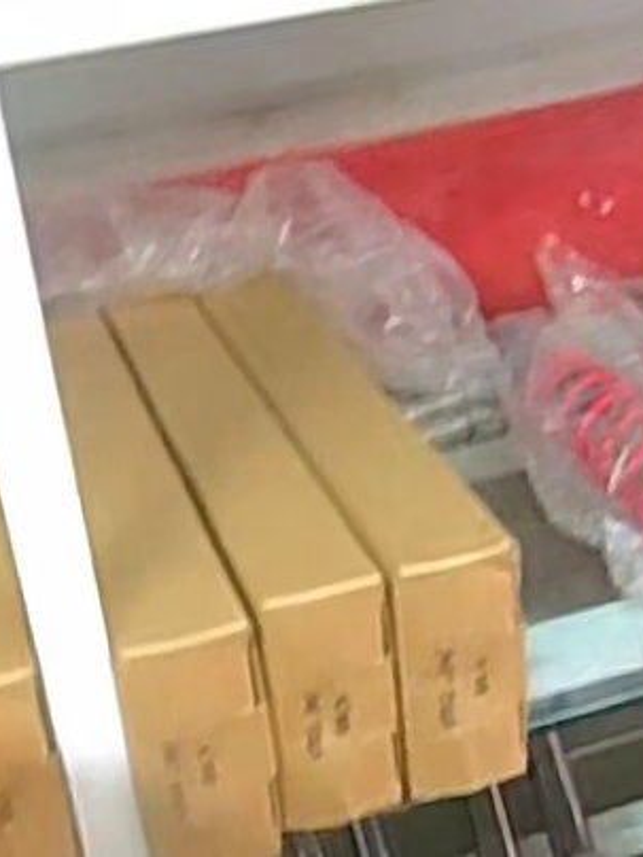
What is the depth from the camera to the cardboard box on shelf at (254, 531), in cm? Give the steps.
Opposite edges: (191, 297), (371, 814)
Actual size across the line of sight ≈ 28.0 cm
Apparent size = √((371 − 191)² + (814 − 297)²) = 547 px
Focal length ≈ 1340 px
Depth = focal length × actual size / apparent size = 1340 × 28.0 / 547 = 68.6 cm
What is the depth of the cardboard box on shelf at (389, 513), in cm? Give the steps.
Opposite edges: (269, 276), (483, 789)
Actual size across the line of sight ≈ 28.9 cm
Apparent size = √((483 − 269)² + (789 − 276)²) = 556 px
Depth = focal length × actual size / apparent size = 1340 × 28.9 / 556 = 69.7 cm
